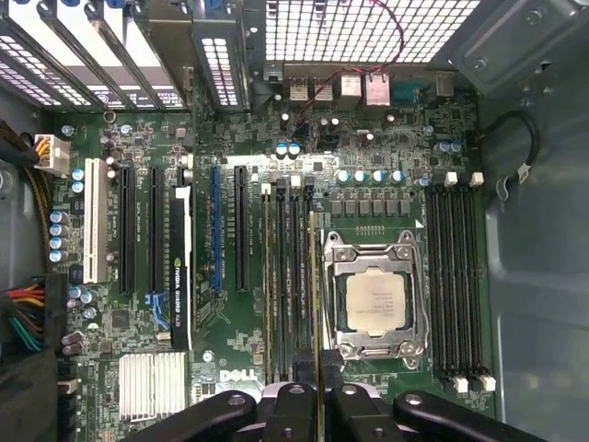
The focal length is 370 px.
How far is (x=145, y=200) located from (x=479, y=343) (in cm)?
26.8

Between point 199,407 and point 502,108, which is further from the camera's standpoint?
point 502,108

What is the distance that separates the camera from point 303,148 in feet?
0.902

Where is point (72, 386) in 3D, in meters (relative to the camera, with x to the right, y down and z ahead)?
(-0.152, 0.110, 0.246)

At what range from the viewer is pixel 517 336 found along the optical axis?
249mm

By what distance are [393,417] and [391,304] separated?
174 millimetres

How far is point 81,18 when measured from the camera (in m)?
0.164

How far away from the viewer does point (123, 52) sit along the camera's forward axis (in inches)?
7.47

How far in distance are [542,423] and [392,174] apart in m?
0.189

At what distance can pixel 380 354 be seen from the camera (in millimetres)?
263

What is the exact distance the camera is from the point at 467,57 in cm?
22.3

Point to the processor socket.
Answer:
(373,299)

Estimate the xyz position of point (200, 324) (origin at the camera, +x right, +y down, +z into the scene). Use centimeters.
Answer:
(-5.4, 5.6, 20.6)

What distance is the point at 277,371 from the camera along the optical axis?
0.850 ft

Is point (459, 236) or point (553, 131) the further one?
point (459, 236)

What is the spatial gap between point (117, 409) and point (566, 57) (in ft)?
1.147

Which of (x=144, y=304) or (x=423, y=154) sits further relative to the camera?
(x=423, y=154)

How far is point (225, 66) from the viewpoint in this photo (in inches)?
8.13
